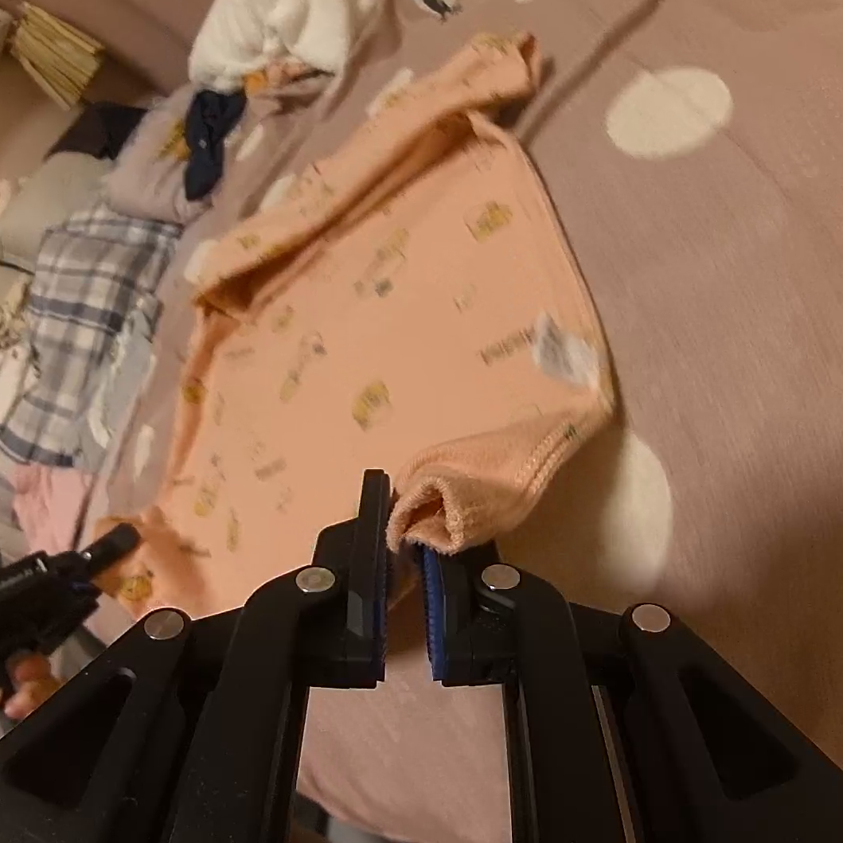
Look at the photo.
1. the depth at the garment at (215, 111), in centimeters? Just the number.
72.0
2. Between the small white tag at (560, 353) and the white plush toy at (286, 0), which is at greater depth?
white plush toy
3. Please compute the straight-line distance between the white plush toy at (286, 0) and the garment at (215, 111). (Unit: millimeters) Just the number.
272
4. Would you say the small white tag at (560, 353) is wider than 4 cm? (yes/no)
no
